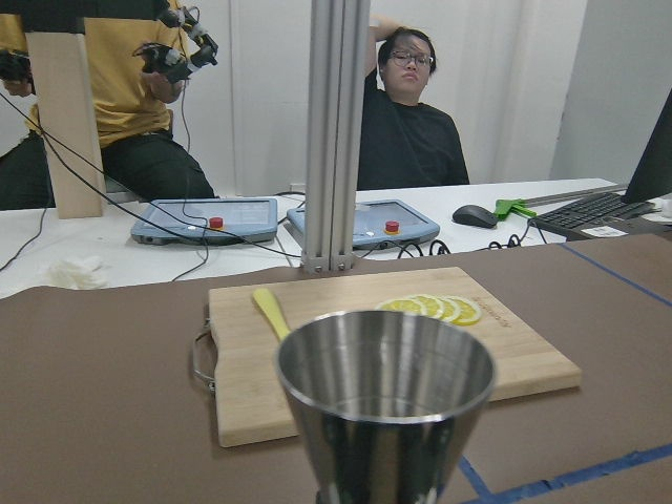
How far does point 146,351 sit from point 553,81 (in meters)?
2.28

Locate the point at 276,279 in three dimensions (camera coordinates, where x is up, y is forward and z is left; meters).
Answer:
(-0.032, 0.620, 0.076)

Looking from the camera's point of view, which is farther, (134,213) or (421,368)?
(134,213)

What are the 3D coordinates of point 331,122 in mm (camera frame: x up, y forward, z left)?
(156, 575, 6)

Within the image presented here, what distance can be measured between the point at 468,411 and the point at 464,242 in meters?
1.00

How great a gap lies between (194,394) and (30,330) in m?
0.22

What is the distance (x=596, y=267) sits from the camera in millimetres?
717

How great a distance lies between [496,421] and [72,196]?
103.6 cm

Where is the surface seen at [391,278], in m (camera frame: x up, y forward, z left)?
(-0.030, 0.616, -0.069)

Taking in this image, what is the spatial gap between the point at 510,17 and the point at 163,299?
2368 mm

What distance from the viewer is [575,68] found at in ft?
7.03

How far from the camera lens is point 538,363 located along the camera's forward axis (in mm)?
461

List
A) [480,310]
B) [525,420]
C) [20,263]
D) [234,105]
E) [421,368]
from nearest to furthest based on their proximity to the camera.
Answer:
[421,368]
[525,420]
[480,310]
[20,263]
[234,105]

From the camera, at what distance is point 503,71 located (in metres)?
2.44

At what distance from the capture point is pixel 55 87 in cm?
101.1

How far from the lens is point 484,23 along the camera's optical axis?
2458mm

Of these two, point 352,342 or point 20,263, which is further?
point 20,263

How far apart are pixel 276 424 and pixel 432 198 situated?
107.3 centimetres

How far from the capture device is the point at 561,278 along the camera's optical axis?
2.224 feet

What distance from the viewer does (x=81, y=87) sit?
3.368 feet

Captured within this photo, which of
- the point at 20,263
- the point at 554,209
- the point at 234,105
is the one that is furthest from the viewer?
the point at 234,105

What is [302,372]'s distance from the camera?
12.9cm

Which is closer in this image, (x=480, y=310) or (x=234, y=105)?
(x=480, y=310)
